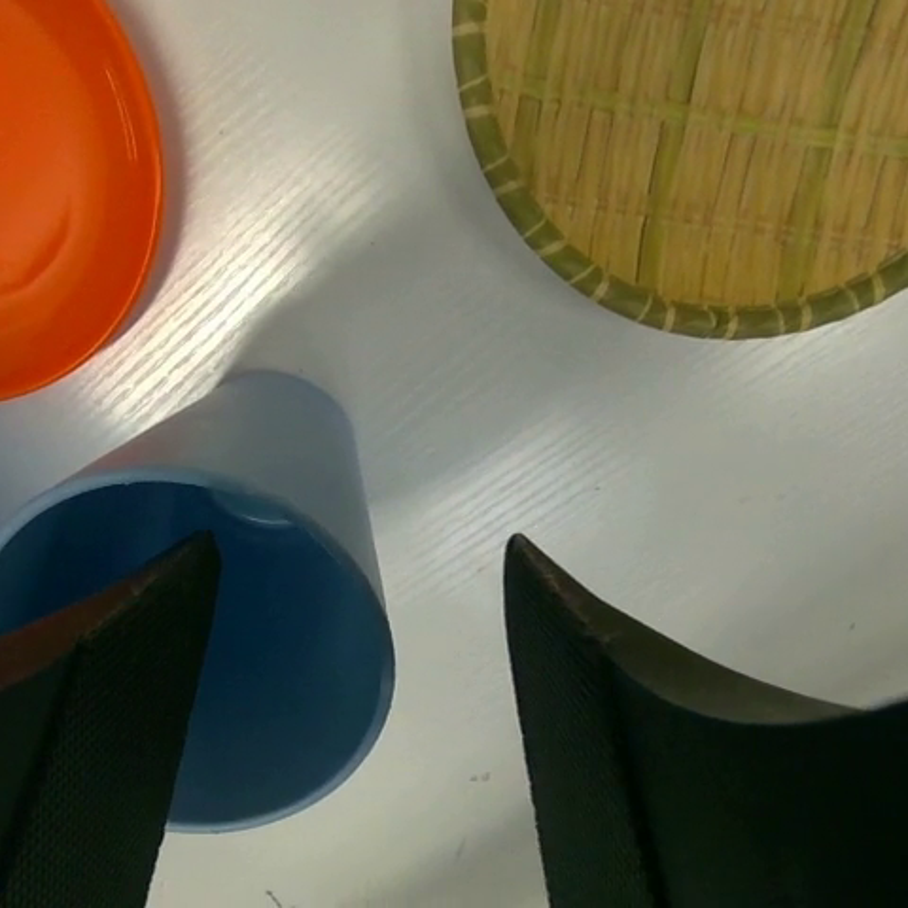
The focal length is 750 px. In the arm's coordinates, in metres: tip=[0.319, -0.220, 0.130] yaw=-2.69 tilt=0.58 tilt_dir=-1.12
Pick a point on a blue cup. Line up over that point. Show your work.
Blue cup: pixel (254, 464)
Going straight down, the gripper lands at: (355, 543)
Gap right in the image ≈ -0.019 m
Gap up in the image ≈ 0.017 m
Image right, in the arm's axes = (cos(yaw), sin(yaw)) = (cos(-2.69), sin(-2.69)) = (-0.900, -0.436)
Image up, in the arm's axes = (-sin(yaw), cos(yaw)) = (0.436, -0.900)
Move = gap right * image right + gap up * image up = -0.019 * (-0.900, -0.436) + 0.017 * (0.436, -0.900) = (0.025, -0.007) m
Goal = tip + move = (0.319, -0.220) + (0.025, -0.007) = (0.344, -0.227) m
Distance to move = sqrt(0.025^2 + (-0.007)^2) = 0.026 m
Lined up before the move (within 0.02 m)? 0.026 >= 0.02, so no
